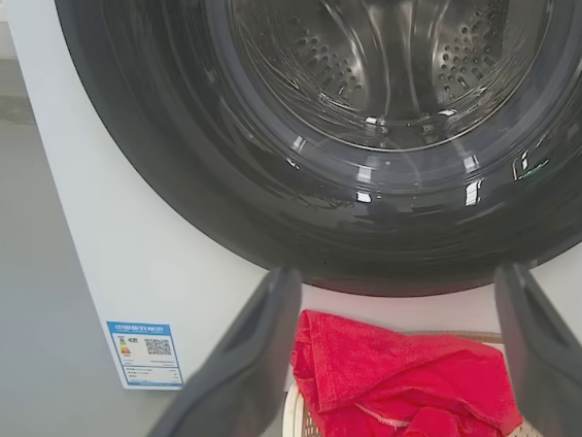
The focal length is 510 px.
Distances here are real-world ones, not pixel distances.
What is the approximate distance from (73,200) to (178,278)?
0.397 feet

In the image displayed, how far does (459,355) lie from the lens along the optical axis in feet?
1.609

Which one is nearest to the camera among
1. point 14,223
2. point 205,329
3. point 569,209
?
point 569,209

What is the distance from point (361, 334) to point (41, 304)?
46.3 centimetres

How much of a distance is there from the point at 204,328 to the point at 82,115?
0.827 ft

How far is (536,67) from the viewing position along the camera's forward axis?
392mm

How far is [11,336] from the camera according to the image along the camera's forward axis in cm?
69.2

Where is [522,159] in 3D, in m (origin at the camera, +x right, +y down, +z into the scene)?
(0.209, -0.055, 0.422)

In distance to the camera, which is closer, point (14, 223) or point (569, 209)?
point (569, 209)

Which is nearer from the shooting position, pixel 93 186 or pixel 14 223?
pixel 93 186

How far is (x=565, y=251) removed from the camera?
17.71 inches

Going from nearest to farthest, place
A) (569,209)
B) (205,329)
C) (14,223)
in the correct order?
(569,209)
(205,329)
(14,223)

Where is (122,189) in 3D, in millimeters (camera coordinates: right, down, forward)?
(-146, -26, 483)

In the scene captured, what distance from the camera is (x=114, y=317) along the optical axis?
578mm

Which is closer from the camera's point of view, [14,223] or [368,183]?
[368,183]

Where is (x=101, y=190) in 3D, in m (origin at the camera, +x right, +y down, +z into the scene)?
(-0.164, -0.025, 0.485)

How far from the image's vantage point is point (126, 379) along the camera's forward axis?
0.633 metres

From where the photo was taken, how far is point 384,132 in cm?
45.9

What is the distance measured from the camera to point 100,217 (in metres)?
0.505

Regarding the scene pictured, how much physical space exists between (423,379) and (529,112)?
280 mm

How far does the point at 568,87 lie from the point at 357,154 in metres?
0.194

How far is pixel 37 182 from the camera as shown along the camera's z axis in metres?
0.967

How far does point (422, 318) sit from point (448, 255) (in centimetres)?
11.9
